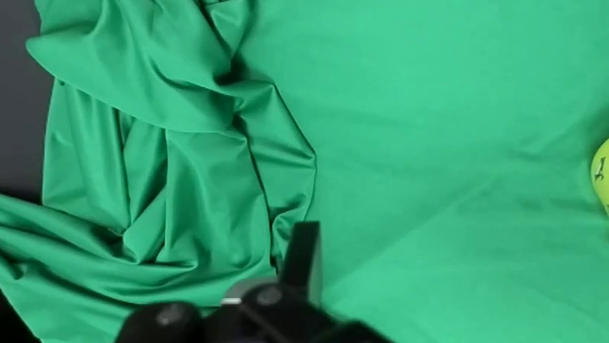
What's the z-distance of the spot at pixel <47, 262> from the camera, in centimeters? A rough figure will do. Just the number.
64

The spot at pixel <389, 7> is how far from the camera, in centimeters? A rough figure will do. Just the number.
48

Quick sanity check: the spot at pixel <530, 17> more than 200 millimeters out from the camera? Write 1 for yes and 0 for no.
1

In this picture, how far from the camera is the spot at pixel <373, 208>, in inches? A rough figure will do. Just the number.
22

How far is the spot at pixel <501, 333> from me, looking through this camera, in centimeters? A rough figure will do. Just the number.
59

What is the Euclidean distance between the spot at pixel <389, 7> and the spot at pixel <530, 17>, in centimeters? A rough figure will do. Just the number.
12

